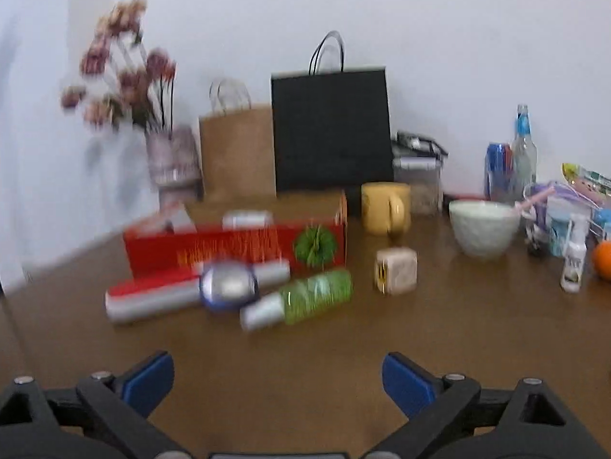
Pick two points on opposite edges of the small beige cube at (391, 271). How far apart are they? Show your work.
Physical span ≈ 5.1 cm
Edge pixels: (374, 271), (417, 271)
Span in pixels = 417 − 374 = 43 px
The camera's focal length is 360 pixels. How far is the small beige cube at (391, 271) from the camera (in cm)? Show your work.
Distance from the camera = focal length × physical span / span in pixels = 360 × 5.1 / 43 = 42.7 cm
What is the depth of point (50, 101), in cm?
95.8
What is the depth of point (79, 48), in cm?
86.4
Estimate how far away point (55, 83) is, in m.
0.93
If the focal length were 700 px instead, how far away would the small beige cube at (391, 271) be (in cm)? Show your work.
Distance from the camera = focal length × physical span / span in pixels = 700 × 5.1 / 43 = 83.0 cm
